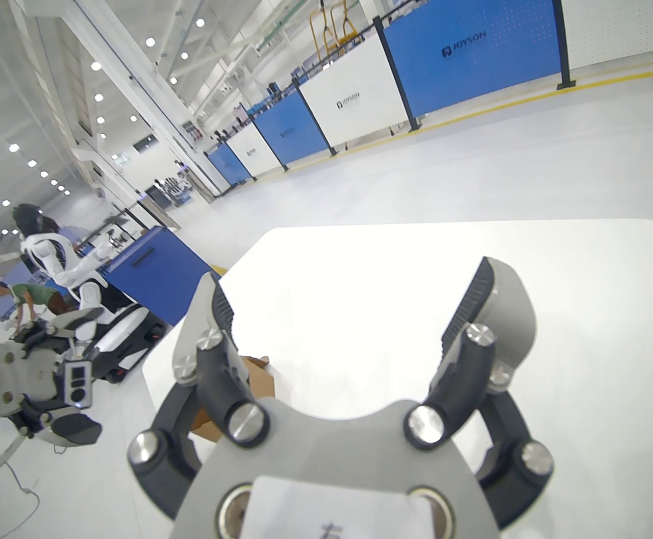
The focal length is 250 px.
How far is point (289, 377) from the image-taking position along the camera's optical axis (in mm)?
400

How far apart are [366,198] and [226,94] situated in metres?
5.28

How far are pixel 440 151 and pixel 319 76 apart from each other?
7.061ft

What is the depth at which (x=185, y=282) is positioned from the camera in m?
1.55

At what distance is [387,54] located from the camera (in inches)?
103.81

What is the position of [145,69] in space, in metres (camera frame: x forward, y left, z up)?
(3.621, 3.097, 3.068)

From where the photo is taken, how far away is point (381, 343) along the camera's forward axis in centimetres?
36.6

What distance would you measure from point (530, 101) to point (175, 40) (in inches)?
237.41

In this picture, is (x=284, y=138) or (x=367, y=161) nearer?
(x=367, y=161)

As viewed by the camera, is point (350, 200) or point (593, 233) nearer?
point (593, 233)

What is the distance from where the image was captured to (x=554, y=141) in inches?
62.47

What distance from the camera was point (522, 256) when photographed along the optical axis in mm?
358

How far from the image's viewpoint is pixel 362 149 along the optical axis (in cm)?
358.4

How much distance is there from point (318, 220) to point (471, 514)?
8.219ft

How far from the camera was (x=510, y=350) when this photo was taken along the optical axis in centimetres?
7.3

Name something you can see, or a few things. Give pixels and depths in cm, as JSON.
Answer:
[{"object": "carton", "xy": [258, 381], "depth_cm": 36.8}]

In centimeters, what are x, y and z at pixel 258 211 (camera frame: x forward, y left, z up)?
(377.7, 117.4, 72.9)

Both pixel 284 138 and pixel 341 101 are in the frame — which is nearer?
pixel 341 101
